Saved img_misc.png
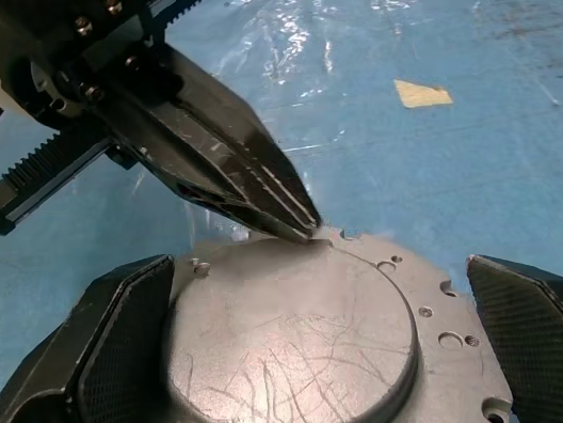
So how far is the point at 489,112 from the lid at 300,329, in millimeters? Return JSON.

{"answer_mm": 175}

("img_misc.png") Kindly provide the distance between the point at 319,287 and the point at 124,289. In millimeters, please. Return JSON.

{"answer_mm": 41}

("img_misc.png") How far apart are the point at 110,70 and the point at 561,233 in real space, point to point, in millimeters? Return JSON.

{"answer_mm": 161}

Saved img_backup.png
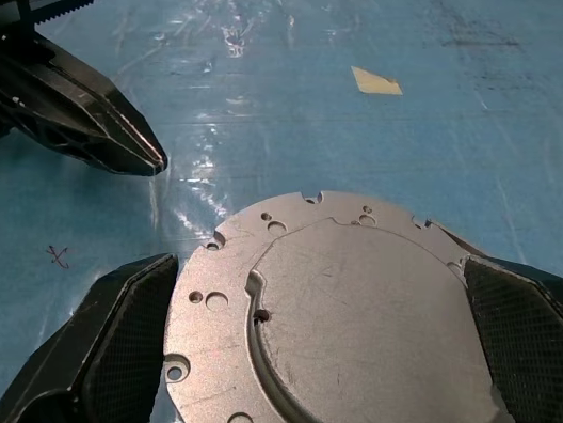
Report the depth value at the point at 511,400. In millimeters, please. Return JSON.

{"answer_mm": 80}

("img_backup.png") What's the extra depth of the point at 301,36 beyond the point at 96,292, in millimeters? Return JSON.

{"answer_mm": 202}

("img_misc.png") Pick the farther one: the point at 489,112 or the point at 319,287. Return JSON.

{"answer": "point at 489,112"}

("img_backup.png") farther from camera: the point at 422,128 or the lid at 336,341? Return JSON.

{"answer": "point at 422,128"}

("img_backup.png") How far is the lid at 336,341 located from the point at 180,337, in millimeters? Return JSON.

{"answer_mm": 31}

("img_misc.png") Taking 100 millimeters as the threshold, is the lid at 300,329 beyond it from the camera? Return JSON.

{"answer": false}

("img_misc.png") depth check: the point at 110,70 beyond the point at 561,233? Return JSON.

{"answer": false}

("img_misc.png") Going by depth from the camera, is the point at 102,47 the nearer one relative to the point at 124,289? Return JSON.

{"answer": false}

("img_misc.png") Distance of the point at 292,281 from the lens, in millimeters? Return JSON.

{"answer_mm": 94}

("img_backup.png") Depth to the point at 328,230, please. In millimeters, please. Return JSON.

{"answer_mm": 105}

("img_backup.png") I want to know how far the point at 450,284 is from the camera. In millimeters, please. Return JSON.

{"answer_mm": 98}

